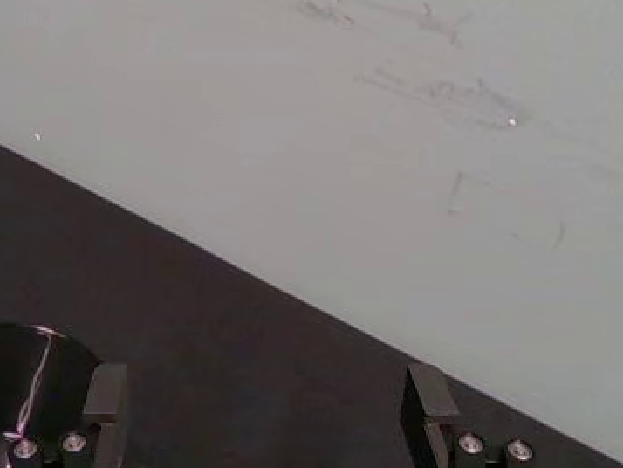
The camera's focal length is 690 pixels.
[INFO] which farther pixel <498, 280> vs pixel <611, 89>: Pixel <498, 280>
[INFO] pixel <316, 236> distance from viewpoint: 43 centimetres
[INFO] more distant: pixel <299, 402> or pixel <77, 198>: Pixel <77, 198>
[INFO] pixel <470, 289> depth from viewpoint: 41 centimetres
